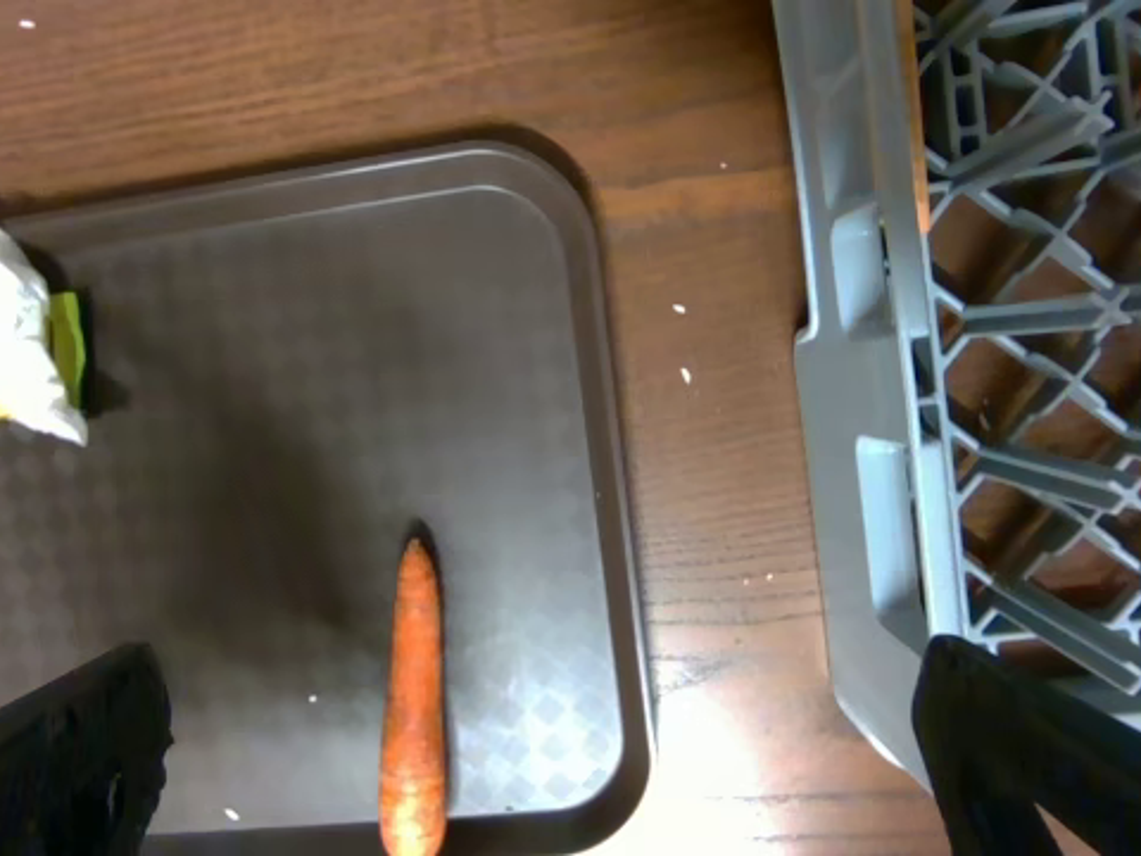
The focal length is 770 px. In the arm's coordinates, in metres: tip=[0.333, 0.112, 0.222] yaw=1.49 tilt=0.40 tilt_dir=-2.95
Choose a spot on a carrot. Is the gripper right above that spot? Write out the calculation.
Carrot: pixel (412, 795)
Spot straight below the gripper: (586, 483)
Offset right in the picture ≈ -0.068 m
Offset up in the picture ≈ -0.127 m
Picture right, in the arm's axes = (cos(yaw), sin(yaw)) = (cos(1.49), sin(1.49)) = (0.081, 0.997)
Picture up, in the arm's axes = (-sin(yaw), cos(yaw)) = (-0.997, 0.081)
Move = offset right × picture right + offset up × picture up = -0.068 × (0.081, 0.997) + (-0.127) × (-0.997, 0.081) = (0.121, -0.078) m
Goal = tip + move = (0.333, 0.112) + (0.121, -0.078) = (0.454, 0.034) m
Length of the move = √(0.121² + (-0.078)²) = 0.144 m
Lined up (within 0.02 m)? 0.144 ≥ 0.02, so no
